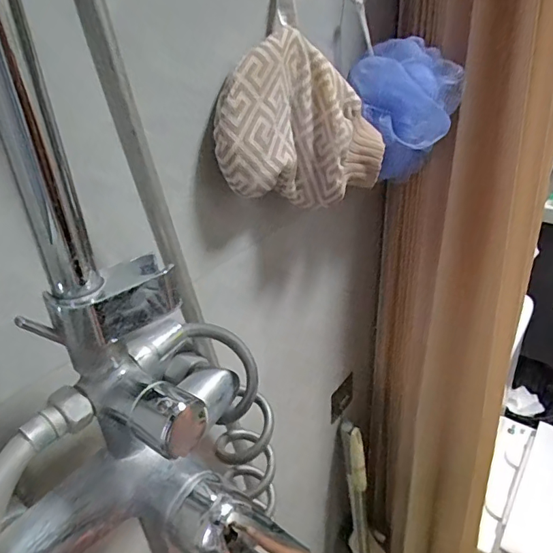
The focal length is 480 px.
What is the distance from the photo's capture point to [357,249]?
0.70 metres

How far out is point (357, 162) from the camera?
1.363 feet

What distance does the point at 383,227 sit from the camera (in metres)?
0.67

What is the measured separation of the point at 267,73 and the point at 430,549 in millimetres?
929

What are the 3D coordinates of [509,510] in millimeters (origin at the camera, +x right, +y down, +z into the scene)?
(452, 454, 927)

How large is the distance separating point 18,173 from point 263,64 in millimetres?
208

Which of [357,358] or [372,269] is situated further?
[357,358]

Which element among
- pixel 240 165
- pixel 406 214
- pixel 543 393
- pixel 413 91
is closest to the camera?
pixel 240 165

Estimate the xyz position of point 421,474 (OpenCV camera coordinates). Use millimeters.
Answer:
(278, 381, 920)

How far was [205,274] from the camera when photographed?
1.349 feet

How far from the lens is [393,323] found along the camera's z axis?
32.12 inches

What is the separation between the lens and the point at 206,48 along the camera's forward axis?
0.34 meters

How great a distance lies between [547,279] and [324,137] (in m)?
1.02

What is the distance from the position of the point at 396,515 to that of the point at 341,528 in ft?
0.37

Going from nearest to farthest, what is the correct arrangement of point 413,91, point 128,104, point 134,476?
point 128,104
point 134,476
point 413,91

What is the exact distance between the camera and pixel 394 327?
0.82 meters

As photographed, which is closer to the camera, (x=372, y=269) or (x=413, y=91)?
(x=413, y=91)

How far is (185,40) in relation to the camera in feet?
1.09

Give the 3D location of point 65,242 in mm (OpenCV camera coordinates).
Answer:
(-96, -15, 218)

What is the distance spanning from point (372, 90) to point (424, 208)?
25.1 cm

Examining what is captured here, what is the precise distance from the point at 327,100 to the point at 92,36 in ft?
0.68

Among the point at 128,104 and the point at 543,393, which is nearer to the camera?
the point at 128,104

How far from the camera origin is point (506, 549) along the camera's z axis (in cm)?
87.1
